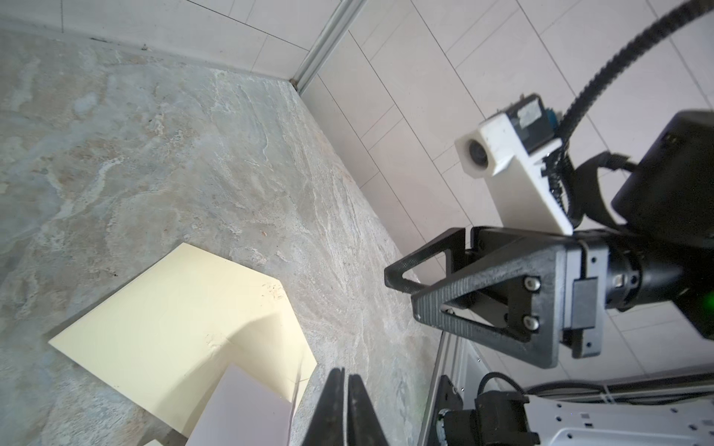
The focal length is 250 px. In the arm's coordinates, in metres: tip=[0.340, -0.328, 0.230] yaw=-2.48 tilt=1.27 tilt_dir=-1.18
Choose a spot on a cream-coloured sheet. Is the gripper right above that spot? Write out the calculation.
Cream-coloured sheet: pixel (202, 314)
Going straight down, the gripper lands at: (177, 431)
Error right in the picture ≈ -0.014 m, after correcting for the viewing angle (in raw pixels, the point is right of the landing spot)
Error up in the picture ≈ 0.096 m
Picture right, in the arm's axes = (cos(yaw), sin(yaw)) = (cos(-2.48), sin(-2.48)) = (-0.789, -0.614)
Picture up, in the arm's axes = (-sin(yaw), cos(yaw)) = (0.614, -0.789)
Move = error right × picture right + error up × picture up = -0.014 × (-0.789, -0.614) + 0.096 × (0.614, -0.789) = (0.070, -0.067) m
Target = tip + move = (0.340, -0.328) + (0.070, -0.067) = (0.410, -0.395) m
Distance to move = √(0.070² + (-0.067)²) = 0.097 m
Lined up (within 0.02 m)? 0.097 ≥ 0.02, so no
